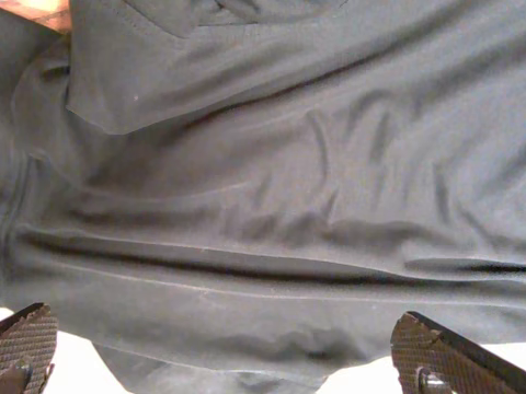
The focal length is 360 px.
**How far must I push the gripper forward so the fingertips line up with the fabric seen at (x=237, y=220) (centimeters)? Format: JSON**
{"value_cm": 16.0}

